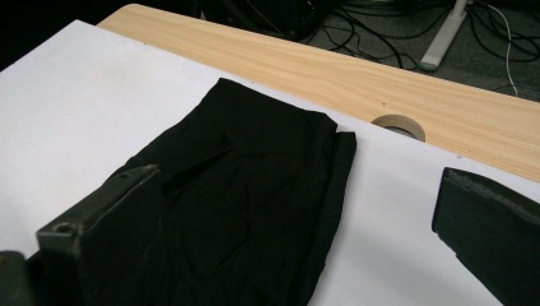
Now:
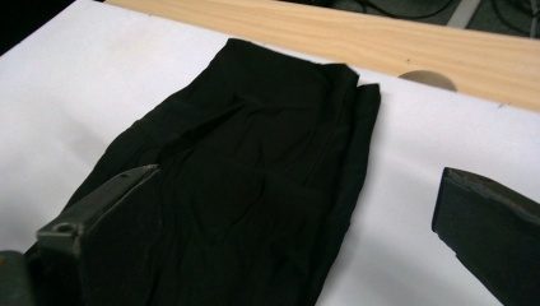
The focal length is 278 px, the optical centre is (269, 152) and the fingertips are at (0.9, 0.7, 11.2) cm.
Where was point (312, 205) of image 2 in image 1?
[292, 249]
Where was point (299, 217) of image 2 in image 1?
[280, 259]
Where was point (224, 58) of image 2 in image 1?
[215, 97]
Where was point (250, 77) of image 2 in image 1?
[239, 117]
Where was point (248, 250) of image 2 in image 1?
[234, 288]
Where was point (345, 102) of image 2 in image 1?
[324, 150]
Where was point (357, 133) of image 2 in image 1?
[333, 179]
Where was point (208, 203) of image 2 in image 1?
[197, 242]
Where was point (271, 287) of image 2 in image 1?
out of view
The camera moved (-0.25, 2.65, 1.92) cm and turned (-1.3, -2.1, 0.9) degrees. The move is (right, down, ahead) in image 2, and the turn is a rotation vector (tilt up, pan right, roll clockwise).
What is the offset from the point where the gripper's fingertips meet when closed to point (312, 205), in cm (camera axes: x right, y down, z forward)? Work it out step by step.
Same point in image 1: (292, 249)
Lens distortion: small
Without the rotation = (292, 249) rotated by (1.3, 2.1, -0.9) degrees = (304, 242)
Parallax in y = 242 − 205 = 37 px
Pixels from centre = 242 − 152 = 90 px
Depth = (focal length × move down − pixels from centre × move ahead) / parallax = (278 × 2.65 − 90 × 1.92) / 37 = (736.7 − 172.8) / 37 = 563.9 / 37 = 15.2 cm
Right of the camera = (x − centre x) × depth / focal length = (312 − 269) × 15.2 / 278 = 2.4 cm
Down from the camera = (y − centre y) × depth / focal length = (205 − 152) × 15.2 / 278 = 2.9 cm
From the fingertips = (right, down, depth) − fingertips = (2.4, 2.9, 15.2) − (0.9, 0.7, 11.2) = (1.5, 2.2, 4.0) cm
Between the fingers? no
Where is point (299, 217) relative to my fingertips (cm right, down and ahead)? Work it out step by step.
Same point in image 1: (280, 259)
Lens distortion: small
Without the rotation = (280, 259) rotated by (1.3, 2.1, -0.9) degrees = (292, 252)
Parallax in y = 252 − 217 = 35 px
Pixels from centre = 252 − 152 = 100 px
Depth = (focal length × move down − pixels from centre × move ahead) / parallax = (278 × 2.65 − 100 × 1.92) / 35 = (736.7 − 192) / 35 = 544.7 / 35 = 15.6 cm
Right of the camera = (x − centre x) × depth / focal length = (299 − 269) × 15.6 / 278 = 1.7 cm
Down from the camera = (y − centre y) × depth / focal length = (217 − 152) × 15.6 / 278 = 3.6 cm
From the fingertips = (right, down, depth) − fingertips = (1.7, 3.6, 15.6) − (0.9, 0.7, 11.2) = (0.8, 2.9, 4.4) cm
Between the fingers? no
